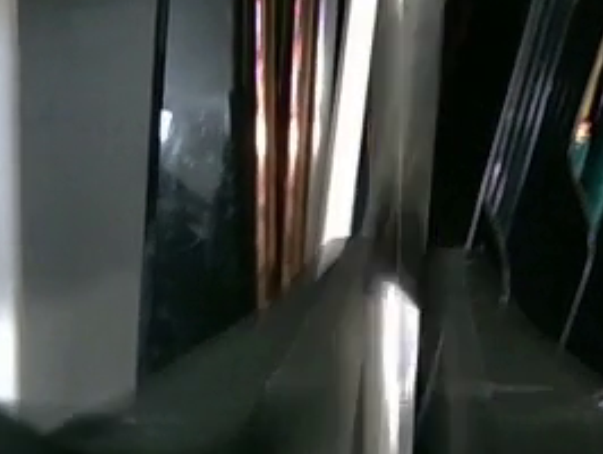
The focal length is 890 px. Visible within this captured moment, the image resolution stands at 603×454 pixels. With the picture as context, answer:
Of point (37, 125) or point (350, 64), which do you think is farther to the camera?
point (350, 64)

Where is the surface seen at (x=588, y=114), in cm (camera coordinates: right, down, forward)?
(9.4, -3.7, 28.1)

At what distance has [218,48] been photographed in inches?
7.62

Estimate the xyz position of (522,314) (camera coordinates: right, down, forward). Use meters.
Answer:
(0.027, 0.011, 0.105)

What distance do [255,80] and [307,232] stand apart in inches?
1.81

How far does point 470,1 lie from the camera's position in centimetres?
21.9

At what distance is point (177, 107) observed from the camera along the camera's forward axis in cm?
19.5

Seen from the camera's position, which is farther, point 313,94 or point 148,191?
point 313,94

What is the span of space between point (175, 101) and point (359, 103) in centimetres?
4.7

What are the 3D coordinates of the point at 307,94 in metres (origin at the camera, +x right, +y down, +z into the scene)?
(0.002, -0.031, 0.209)

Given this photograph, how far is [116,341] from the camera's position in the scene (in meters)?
0.161

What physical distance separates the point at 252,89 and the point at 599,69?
0.421ft

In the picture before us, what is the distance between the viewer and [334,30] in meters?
0.203

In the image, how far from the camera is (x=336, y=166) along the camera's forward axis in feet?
0.735

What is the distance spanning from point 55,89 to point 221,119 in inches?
1.98

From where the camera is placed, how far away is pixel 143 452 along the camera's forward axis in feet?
0.206

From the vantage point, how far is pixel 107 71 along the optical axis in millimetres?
141

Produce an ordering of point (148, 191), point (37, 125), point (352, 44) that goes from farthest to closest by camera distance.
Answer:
point (352, 44) > point (37, 125) > point (148, 191)

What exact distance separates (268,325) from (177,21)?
96 millimetres

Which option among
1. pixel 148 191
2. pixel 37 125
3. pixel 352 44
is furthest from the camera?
pixel 352 44

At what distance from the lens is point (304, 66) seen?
0.670 ft

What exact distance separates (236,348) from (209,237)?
12.3cm
